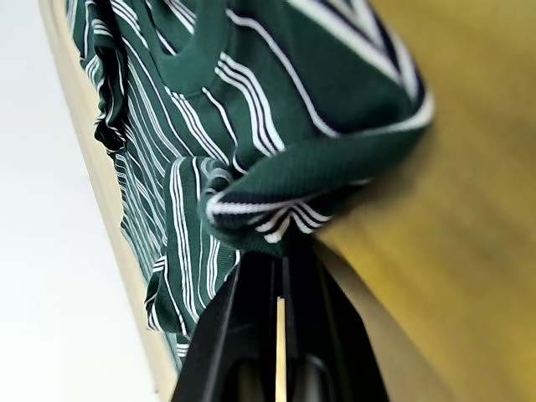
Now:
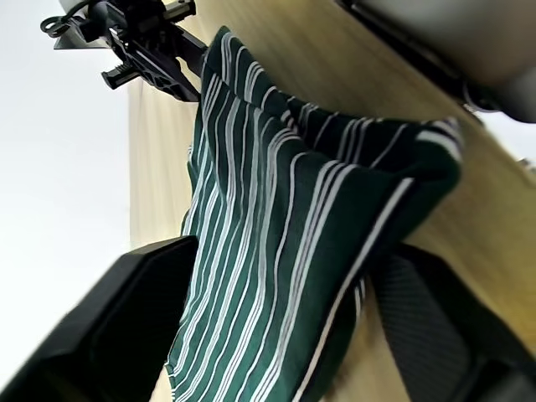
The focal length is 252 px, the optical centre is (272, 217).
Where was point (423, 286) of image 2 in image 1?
on the gripper
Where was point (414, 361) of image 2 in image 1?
on the gripper
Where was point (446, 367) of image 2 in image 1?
on the gripper
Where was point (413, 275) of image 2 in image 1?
on the gripper
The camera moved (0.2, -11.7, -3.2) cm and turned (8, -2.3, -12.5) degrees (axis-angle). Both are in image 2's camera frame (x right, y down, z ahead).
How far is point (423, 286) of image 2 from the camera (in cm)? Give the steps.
In image 1: it moves with the camera, so can't triangulate
Depth ≈ 6.3 cm
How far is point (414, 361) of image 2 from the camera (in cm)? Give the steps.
In image 1: it moves with the camera, so can't triangulate
Depth ≈ 6.7 cm
